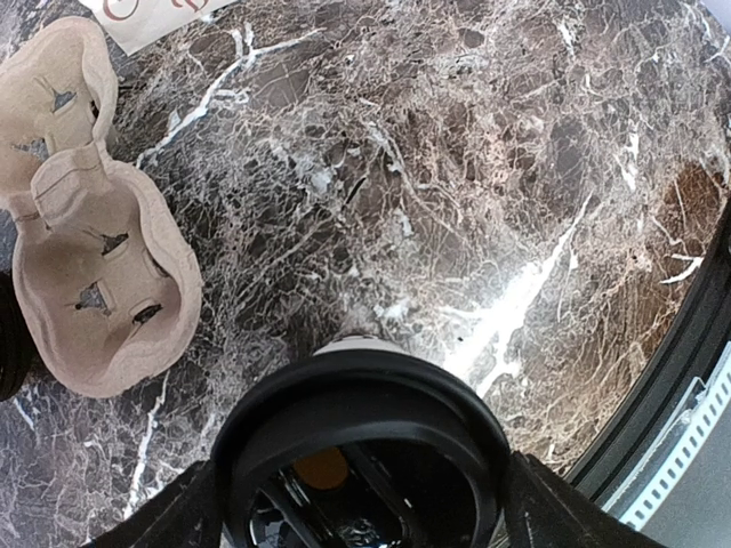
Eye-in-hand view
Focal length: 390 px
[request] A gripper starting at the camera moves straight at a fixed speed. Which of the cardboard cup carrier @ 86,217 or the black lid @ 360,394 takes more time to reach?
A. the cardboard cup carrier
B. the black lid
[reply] A
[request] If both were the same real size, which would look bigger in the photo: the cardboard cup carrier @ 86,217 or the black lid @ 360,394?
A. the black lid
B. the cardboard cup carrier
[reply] A
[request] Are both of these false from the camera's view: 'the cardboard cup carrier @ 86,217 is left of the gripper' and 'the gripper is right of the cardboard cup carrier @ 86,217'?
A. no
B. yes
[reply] A
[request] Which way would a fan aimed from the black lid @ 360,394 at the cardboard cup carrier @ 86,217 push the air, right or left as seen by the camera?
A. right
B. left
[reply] B
